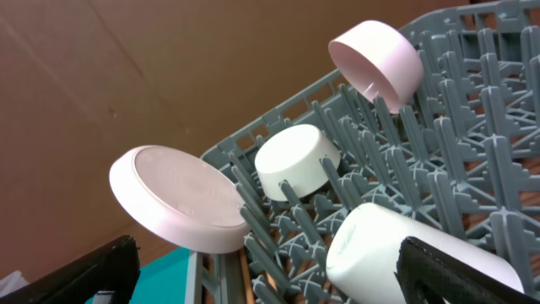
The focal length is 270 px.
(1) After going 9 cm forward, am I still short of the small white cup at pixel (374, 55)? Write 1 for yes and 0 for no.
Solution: 1
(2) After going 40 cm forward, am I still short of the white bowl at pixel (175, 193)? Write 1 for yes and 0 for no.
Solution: 0
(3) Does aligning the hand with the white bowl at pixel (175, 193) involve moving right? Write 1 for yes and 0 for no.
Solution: 0
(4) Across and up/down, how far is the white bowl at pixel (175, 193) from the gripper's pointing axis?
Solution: left by 10.0 cm, then down by 9.2 cm
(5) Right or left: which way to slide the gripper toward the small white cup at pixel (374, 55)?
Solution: right
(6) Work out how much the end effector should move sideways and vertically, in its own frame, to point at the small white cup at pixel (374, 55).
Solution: right by 10.7 cm, then up by 4.4 cm
